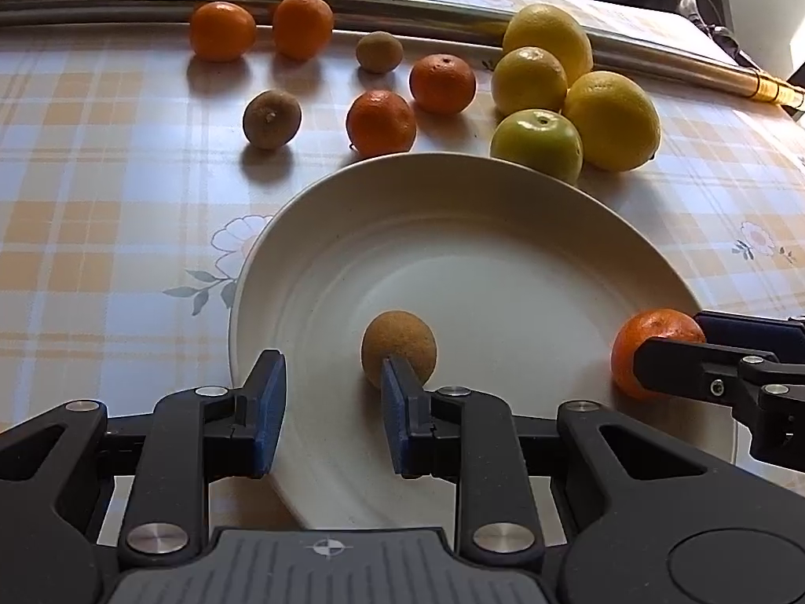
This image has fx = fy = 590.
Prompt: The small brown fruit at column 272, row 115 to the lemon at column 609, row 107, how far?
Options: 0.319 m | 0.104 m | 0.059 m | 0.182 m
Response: 0.182 m

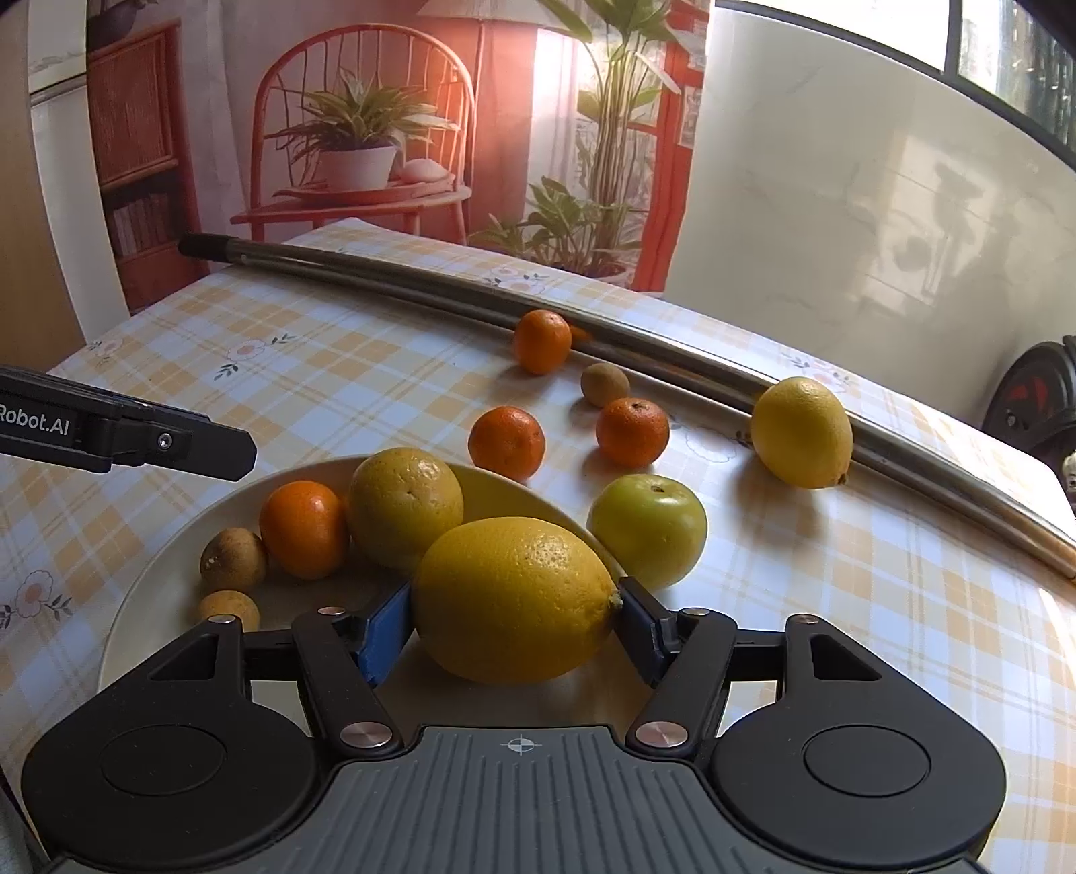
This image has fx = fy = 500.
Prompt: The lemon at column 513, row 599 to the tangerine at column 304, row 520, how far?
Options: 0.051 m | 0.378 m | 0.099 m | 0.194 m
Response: 0.099 m

